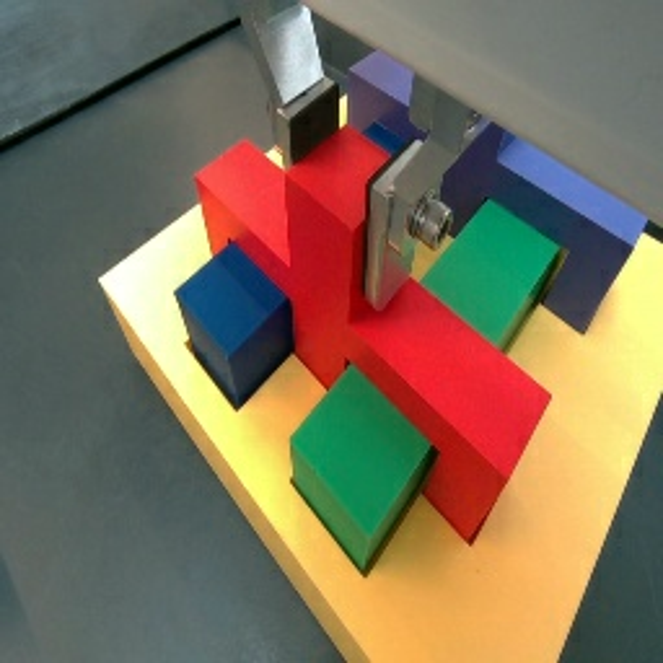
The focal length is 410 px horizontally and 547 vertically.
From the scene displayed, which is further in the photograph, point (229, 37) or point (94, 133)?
point (229, 37)

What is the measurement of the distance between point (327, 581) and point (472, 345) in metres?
0.080

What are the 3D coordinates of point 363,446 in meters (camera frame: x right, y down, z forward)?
(0.013, 0.029, 0.133)

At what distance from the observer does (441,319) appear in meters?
0.141

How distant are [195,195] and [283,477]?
220 millimetres

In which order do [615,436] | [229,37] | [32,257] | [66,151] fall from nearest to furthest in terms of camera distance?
[615,436], [32,257], [66,151], [229,37]

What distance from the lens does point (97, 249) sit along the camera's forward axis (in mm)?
293

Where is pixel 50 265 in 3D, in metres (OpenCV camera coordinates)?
(-0.195, -0.035, 0.286)

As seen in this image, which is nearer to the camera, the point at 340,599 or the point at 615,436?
the point at 340,599

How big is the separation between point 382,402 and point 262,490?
0.181ft

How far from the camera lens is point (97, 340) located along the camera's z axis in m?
0.257

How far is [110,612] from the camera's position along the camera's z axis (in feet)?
0.610

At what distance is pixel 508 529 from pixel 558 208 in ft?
0.347

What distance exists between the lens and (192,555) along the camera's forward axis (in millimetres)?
198

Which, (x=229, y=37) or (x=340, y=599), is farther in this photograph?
(x=229, y=37)

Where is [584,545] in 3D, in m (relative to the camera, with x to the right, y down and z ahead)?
(0.097, 0.060, 0.149)

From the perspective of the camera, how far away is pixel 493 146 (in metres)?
0.187

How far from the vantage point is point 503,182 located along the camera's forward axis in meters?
0.190

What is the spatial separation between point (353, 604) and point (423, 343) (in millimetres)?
72

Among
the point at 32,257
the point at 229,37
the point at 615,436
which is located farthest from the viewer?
the point at 229,37

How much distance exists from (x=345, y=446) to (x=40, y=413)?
0.653 ft

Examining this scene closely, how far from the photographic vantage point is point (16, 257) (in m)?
0.289

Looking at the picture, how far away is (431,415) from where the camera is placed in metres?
0.127
